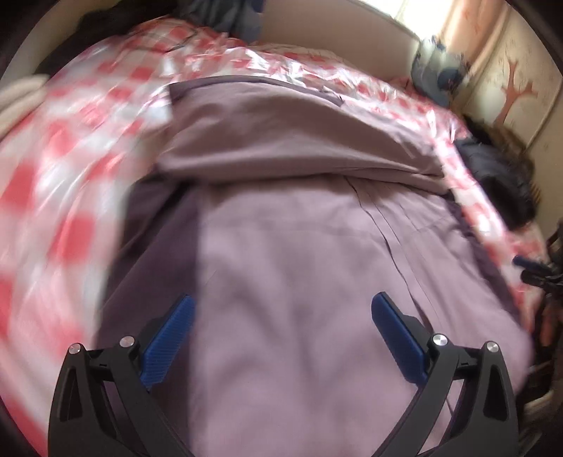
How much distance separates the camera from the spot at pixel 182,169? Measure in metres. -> 0.173 metres.
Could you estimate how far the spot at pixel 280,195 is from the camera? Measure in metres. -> 0.219 metres.
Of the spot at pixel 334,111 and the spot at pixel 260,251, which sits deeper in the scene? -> The spot at pixel 334,111.
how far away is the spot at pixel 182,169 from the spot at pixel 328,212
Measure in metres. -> 0.153 metres.
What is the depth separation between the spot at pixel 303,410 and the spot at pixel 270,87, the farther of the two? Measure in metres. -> 0.104 metres.
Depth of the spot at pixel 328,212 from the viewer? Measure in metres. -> 0.227 metres.
